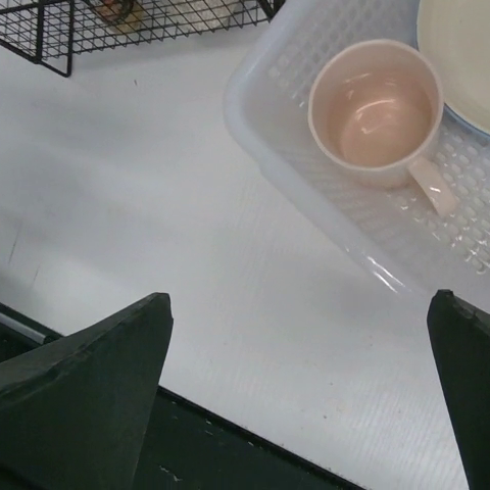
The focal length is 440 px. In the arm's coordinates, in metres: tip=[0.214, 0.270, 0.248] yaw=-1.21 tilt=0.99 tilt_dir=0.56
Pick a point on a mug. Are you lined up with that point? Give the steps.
Mug: pixel (377, 101)
Going straight down, the gripper lands at: (381, 292)
Gap right in the image ≈ 0.000 m
Gap up in the image ≈ 0.161 m
Image right, in the arm's axes = (cos(yaw), sin(yaw)) = (cos(-1.21), sin(-1.21)) = (0.353, -0.936)
Image up, in the arm's axes = (-sin(yaw), cos(yaw)) = (0.936, 0.353)
Move = gap right × image right + gap up × image up = 0.000 × (0.353, -0.936) + 0.161 × (0.936, 0.353) = (0.151, 0.057) m
Goal = tip + move = (0.214, 0.270) + (0.151, 0.057) = (0.365, 0.327) m
Length of the move = √(0.151² + 0.057²) = 0.161 m
Lined up (within 0.02 m)? 0.161 ≥ 0.02, so no
